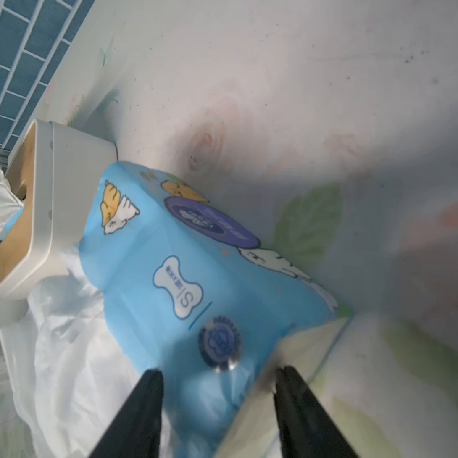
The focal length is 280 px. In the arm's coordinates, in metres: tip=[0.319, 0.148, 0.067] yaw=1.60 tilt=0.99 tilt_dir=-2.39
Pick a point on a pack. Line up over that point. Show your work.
Pack: pixel (174, 261)
Going straight down, the gripper lands at: (213, 378)
Error right in the image ≈ -0.006 m
Error up in the image ≈ 0.035 m
Image right, in the arm's axes = (cos(yaw), sin(yaw)) = (cos(1.60), sin(1.60)) = (-0.029, 1.000)
Image up, in the arm's axes = (-sin(yaw), cos(yaw)) = (-1.000, -0.029)
Move = error right × image right + error up × image up = -0.006 × (-0.029, 1.000) + 0.035 × (-1.000, -0.029) = (-0.035, -0.007) m
Target = tip + move = (0.319, 0.148) + (-0.035, -0.007) = (0.284, 0.141) m
Length of the move = √((-0.035)² + (-0.007)²) = 0.036 m
Lined up before moving (within 0.02 m)? 0.036 ≥ 0.02, so no
